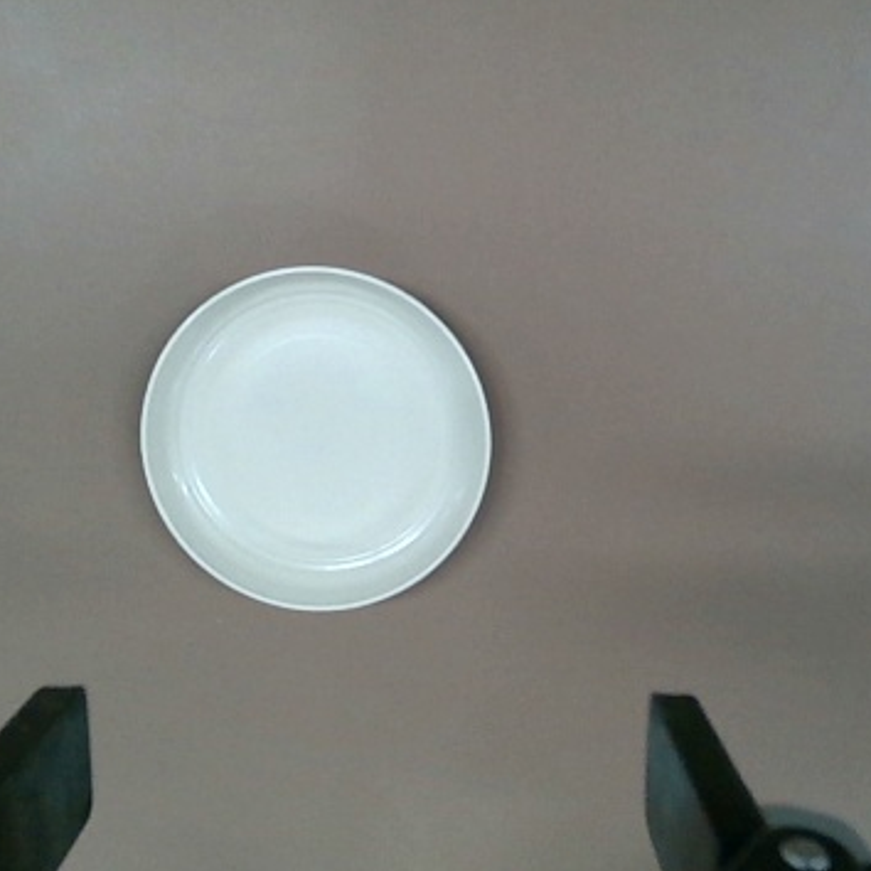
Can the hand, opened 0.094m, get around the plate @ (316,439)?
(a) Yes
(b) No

(b)

